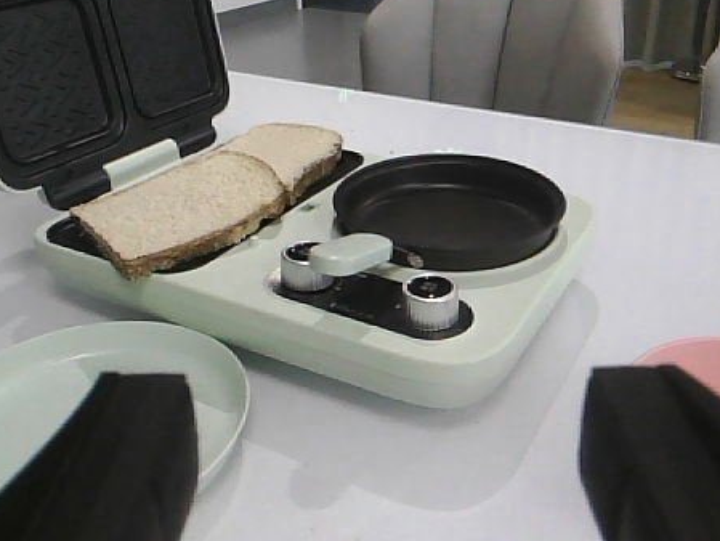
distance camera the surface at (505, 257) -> 49.5 centimetres
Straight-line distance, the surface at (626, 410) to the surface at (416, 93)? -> 142.0 centimetres
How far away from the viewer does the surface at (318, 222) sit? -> 56.9 centimetres
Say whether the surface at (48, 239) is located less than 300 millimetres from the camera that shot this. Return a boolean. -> false
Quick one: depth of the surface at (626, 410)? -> 9.0 centimetres
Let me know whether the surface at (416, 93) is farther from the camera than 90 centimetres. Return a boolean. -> true
